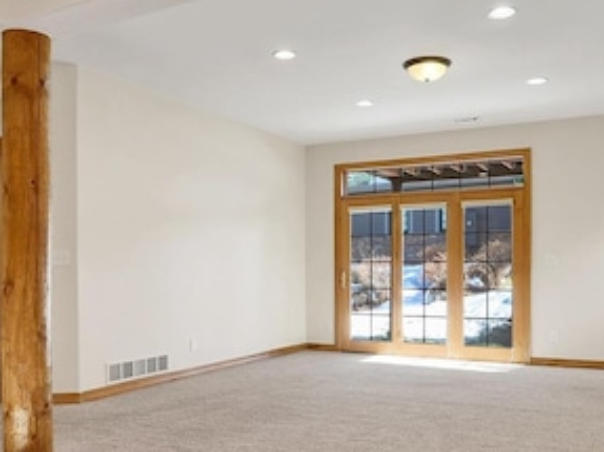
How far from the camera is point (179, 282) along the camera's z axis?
20.1ft

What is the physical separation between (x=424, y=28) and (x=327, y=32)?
0.66 meters

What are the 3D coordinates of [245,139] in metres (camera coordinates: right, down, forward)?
(-0.67, -0.99, 7.35)

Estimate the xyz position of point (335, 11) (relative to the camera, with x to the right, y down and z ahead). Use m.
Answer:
(0.21, -1.36, 4.10)

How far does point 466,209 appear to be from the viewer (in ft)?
24.7

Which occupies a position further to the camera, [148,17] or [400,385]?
[400,385]

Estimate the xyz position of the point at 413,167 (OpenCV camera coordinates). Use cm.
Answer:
(140, -72, 787)

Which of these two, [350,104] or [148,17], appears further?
[350,104]

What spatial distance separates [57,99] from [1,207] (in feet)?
6.37

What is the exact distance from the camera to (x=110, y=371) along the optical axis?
5242mm

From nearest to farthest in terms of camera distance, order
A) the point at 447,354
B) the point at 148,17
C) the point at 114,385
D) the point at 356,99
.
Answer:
1. the point at 148,17
2. the point at 114,385
3. the point at 356,99
4. the point at 447,354

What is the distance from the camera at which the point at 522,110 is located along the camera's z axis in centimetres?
667

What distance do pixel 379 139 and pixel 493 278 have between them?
2.28m

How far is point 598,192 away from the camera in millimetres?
6805

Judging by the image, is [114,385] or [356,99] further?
[356,99]

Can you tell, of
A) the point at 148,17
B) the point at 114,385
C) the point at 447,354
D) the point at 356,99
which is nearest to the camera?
the point at 148,17

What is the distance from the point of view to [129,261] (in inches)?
218

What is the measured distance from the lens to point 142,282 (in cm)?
566

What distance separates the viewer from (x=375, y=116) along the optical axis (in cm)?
691

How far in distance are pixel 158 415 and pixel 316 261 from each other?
4.19m

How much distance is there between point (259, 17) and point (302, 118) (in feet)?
9.42

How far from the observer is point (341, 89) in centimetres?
585

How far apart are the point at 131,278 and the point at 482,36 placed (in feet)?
11.5
